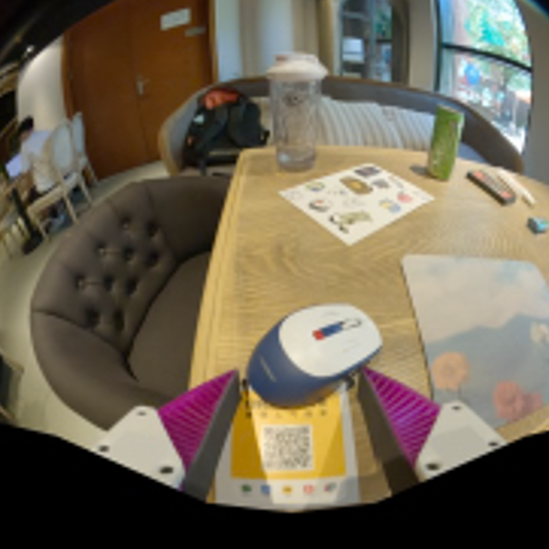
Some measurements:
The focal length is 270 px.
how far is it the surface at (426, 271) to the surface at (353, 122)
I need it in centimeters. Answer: 106.5 cm
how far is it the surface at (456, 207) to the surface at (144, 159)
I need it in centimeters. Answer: 329.9 cm
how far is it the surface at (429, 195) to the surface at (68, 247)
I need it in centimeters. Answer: 71.5 cm
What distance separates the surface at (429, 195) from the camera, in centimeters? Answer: 37.9 cm
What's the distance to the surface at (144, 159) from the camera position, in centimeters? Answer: 272.4 cm
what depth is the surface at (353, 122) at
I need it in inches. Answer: 41.1 in
